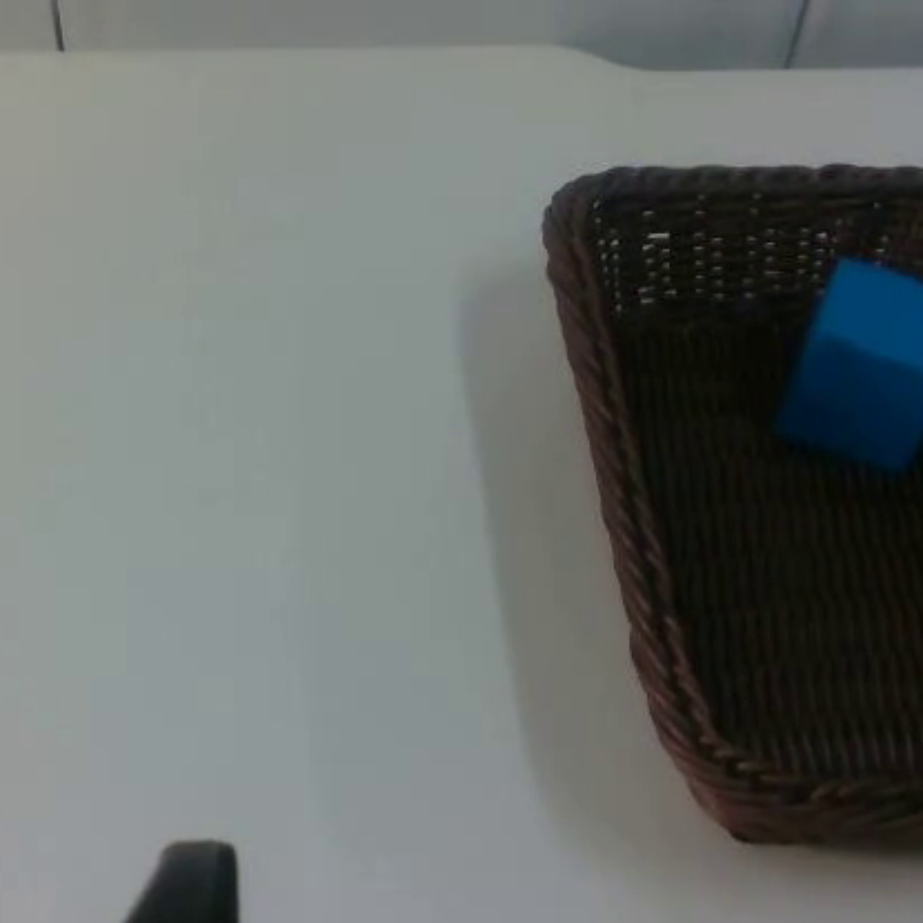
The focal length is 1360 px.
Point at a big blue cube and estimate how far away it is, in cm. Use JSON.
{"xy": [872, 368], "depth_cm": 48.9}
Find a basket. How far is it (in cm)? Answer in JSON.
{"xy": [603, 443], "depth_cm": 45.5}
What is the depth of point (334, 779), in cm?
45.0
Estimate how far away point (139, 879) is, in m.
0.43
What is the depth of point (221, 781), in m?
0.45
